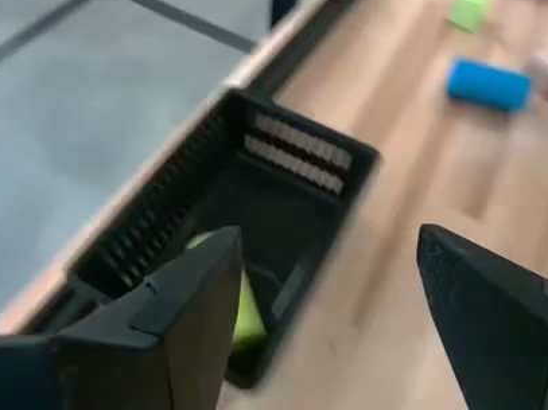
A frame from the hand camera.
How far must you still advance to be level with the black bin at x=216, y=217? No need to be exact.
The black bin at x=216, y=217 is 17 cm ahead.

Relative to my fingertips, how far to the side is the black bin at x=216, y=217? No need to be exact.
Best guess: 7 cm left.

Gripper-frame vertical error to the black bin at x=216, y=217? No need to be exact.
Go 7 cm down.

